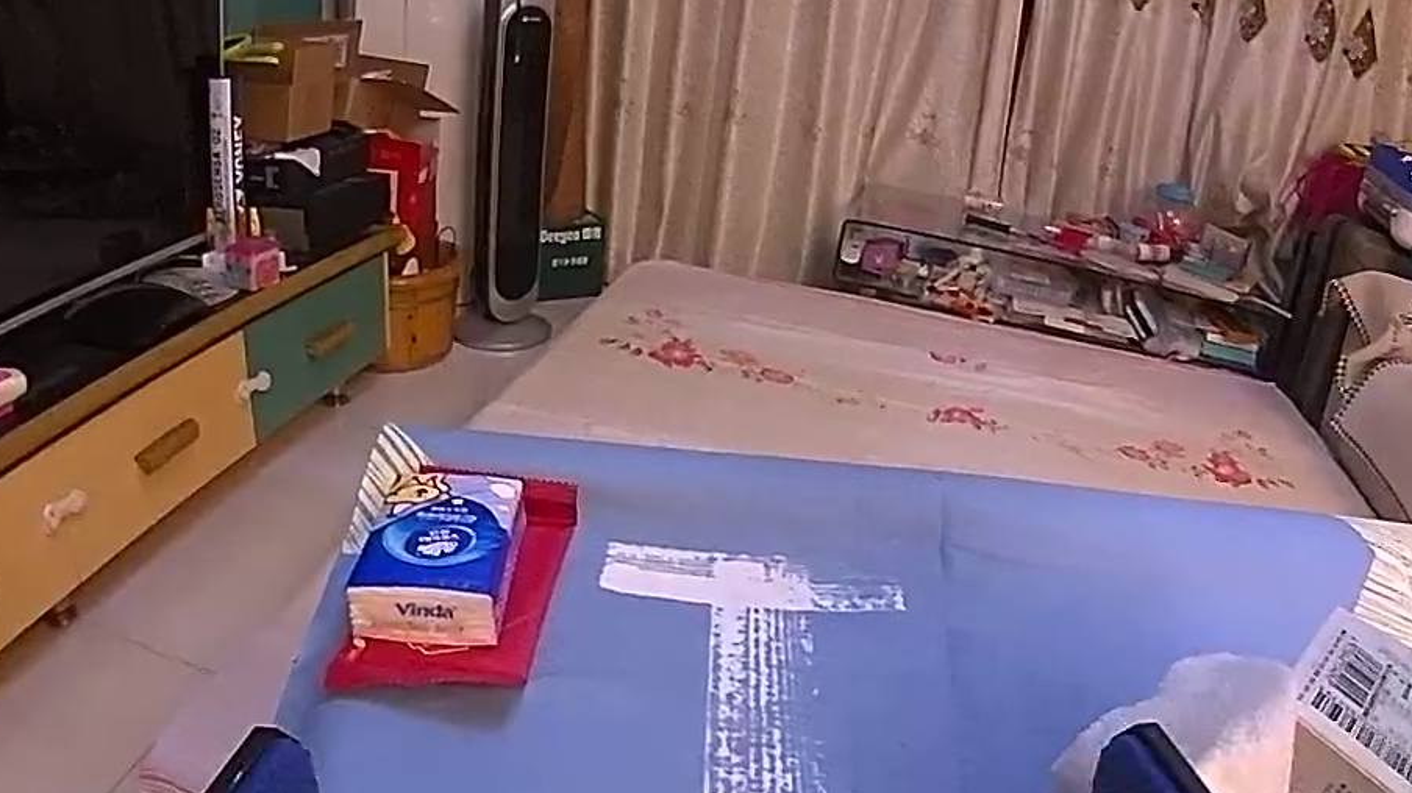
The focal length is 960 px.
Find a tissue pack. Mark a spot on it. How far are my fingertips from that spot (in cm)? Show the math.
Where the fingertips would meet: pixel (689, 731), depth ≈ 13.1 cm
Tissue pack: pixel (428, 581), depth ≈ 31.4 cm
Ahead = object depth − fingertip depth = 31.4 − 13.1 = 18.3 cm
Right of the fingertips ≈ -8.8 cm
Down from the fingertips ≈ -0.1 cm
Distance = √(ahead² + right² + down²) = √(18.3² + (-8.8)² + (-0.1)²) = 20.3 cm
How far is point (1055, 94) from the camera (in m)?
2.518
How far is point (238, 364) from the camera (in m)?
1.577
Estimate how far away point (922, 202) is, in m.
2.640
